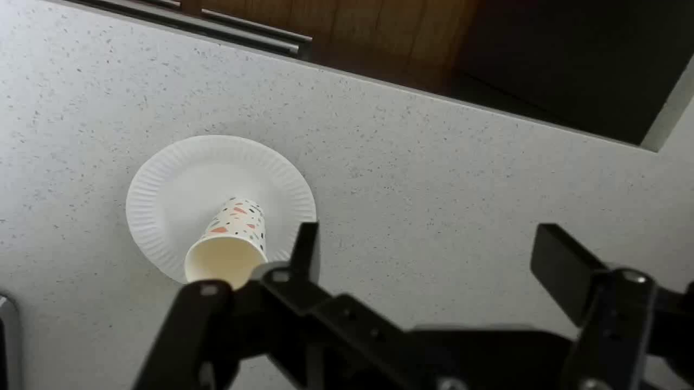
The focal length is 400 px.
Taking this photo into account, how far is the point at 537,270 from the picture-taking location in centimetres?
15.9

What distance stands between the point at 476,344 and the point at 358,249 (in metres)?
0.46

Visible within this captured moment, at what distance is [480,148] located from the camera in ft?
1.64

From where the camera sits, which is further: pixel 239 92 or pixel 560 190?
pixel 560 190

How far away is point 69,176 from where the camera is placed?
1.547ft

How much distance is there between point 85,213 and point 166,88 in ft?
0.64

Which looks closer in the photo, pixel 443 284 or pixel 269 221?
pixel 269 221

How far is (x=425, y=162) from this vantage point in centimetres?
50.2

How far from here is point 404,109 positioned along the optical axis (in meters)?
0.47

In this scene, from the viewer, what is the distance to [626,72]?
0.80m

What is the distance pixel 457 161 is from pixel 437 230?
10.2 centimetres

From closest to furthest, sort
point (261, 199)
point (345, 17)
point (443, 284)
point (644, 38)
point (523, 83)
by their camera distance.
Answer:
1. point (261, 199)
2. point (443, 284)
3. point (644, 38)
4. point (523, 83)
5. point (345, 17)

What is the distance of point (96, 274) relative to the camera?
52.7 cm

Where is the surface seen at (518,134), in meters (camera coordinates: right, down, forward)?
(0.212, -0.078, 0.498)

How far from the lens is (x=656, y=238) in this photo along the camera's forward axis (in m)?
0.59

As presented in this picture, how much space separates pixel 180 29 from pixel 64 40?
4.56 inches

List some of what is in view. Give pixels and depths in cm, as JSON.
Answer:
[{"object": "paper cup", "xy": [238, 225], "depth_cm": 42.5}, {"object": "counter", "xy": [423, 163], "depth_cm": 50.2}, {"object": "white paper plate", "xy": [158, 184], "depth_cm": 47.4}]

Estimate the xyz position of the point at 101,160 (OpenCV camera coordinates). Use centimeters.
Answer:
(-29.1, -4.2, 46.7)
